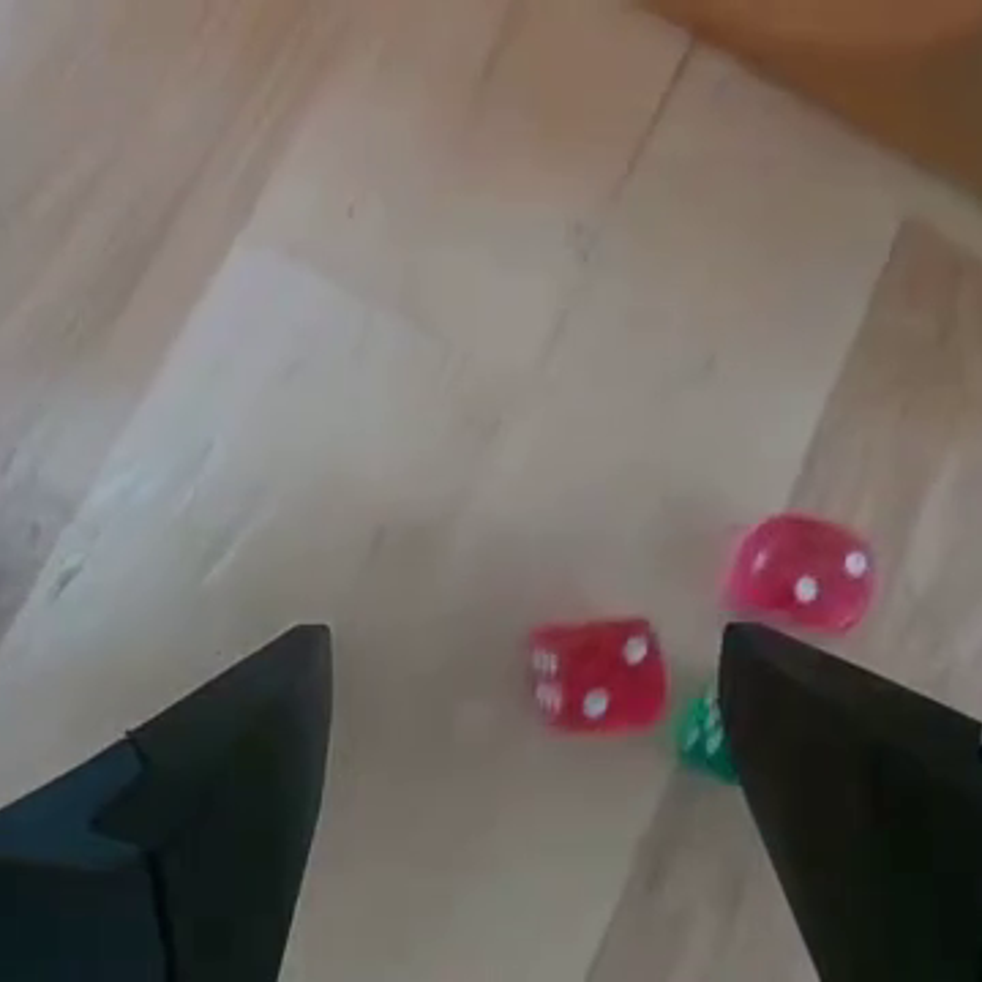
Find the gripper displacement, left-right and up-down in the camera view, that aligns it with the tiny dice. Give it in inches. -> 0.3 right, 0.1 down
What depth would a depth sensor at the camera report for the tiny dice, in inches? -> 4.4
